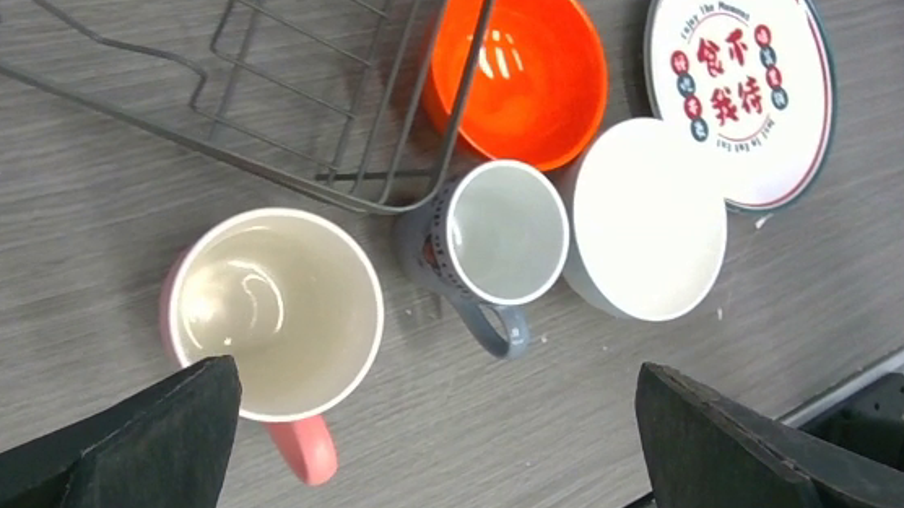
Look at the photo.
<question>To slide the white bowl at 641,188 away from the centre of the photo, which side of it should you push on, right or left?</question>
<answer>left</answer>
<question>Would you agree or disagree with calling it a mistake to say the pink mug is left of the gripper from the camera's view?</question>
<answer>disagree</answer>
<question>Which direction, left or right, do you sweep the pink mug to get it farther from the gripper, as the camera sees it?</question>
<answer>left</answer>
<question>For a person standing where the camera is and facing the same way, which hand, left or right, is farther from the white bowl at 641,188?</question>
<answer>left</answer>
